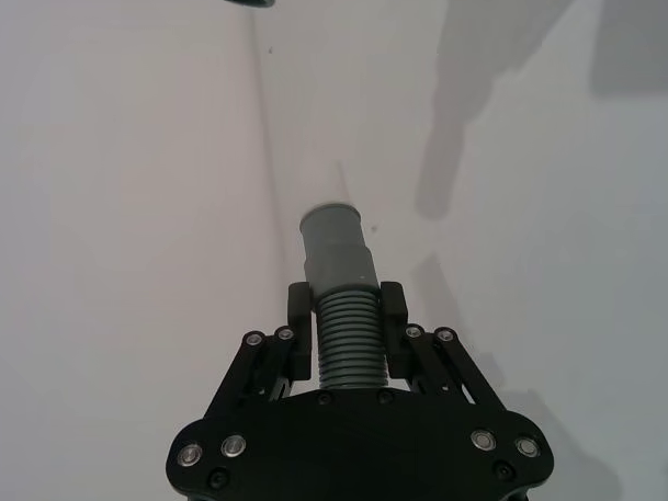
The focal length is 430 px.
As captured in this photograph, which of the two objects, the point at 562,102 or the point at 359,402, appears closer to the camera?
the point at 359,402

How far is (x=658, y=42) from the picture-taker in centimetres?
15.3

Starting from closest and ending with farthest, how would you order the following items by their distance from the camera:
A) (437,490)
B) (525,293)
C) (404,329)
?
(437,490), (404,329), (525,293)

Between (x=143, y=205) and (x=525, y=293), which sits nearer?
(x=525, y=293)

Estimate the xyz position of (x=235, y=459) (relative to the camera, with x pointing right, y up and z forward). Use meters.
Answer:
(-0.018, -0.038, 0.078)

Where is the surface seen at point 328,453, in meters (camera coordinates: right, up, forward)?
(-0.001, -0.037, 0.079)

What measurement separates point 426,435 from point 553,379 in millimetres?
103

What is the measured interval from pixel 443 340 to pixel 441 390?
0.02 m

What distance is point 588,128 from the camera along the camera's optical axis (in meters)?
0.17

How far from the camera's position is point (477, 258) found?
197 millimetres

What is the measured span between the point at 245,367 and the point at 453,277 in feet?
0.40

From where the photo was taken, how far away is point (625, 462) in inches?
5.55

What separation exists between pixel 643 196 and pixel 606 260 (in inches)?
0.99

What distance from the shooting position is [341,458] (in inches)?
3.08

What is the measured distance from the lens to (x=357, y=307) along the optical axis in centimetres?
12.9

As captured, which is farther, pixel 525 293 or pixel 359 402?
pixel 525 293

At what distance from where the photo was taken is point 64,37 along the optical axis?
352 mm

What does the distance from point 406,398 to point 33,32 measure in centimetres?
42.1

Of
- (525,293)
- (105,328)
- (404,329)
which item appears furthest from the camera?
(105,328)

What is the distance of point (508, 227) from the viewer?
0.19 meters

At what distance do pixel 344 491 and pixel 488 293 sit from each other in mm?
136

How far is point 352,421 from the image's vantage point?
0.09m

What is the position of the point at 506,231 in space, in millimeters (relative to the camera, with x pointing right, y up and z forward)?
(75, 8, 188)
